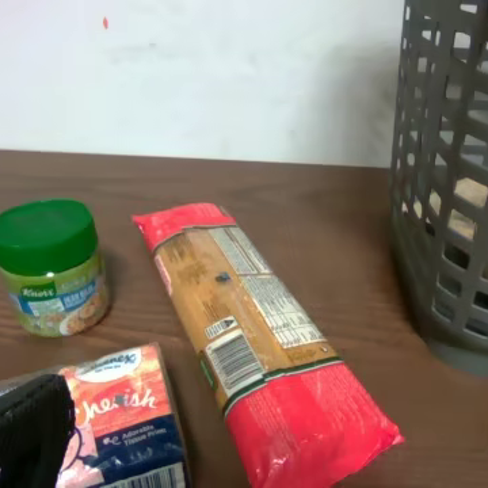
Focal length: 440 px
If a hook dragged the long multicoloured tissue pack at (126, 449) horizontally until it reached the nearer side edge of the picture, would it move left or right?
left
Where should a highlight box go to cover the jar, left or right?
left
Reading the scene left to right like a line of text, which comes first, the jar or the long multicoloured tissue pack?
the jar
